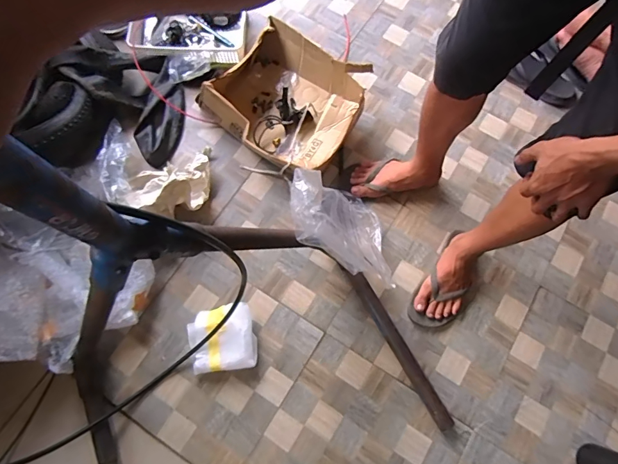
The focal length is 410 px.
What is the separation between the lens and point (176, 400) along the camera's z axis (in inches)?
36.31

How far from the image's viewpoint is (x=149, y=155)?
1.095m

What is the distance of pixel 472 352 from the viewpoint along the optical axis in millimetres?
971

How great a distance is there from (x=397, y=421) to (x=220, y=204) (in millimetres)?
683

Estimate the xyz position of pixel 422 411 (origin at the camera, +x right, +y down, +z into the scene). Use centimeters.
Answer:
(25.9, 40.9, 92.9)

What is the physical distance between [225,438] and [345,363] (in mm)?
312

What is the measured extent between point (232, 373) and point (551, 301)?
2.617 feet

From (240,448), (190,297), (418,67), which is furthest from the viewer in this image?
(418,67)

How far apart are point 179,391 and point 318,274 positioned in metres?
0.423

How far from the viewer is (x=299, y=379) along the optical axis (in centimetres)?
94.7

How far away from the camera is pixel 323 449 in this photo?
89.6cm

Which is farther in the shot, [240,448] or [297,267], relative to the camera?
[297,267]

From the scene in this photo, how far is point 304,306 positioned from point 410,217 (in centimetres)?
36.4

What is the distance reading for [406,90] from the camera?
1208mm

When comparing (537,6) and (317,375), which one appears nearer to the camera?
(537,6)

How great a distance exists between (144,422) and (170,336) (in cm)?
18.9

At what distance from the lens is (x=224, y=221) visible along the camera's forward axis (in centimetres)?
106.6

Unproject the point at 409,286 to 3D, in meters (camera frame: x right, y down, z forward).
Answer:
(0.252, 0.138, 1.020)

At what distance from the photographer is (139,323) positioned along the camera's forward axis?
979mm

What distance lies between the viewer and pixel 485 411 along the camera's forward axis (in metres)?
0.926

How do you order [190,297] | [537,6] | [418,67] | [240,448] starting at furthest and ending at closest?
1. [418,67]
2. [190,297]
3. [240,448]
4. [537,6]

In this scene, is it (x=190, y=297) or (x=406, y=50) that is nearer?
(x=190, y=297)

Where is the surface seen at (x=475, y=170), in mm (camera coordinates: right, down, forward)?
(462, -170, 1128)
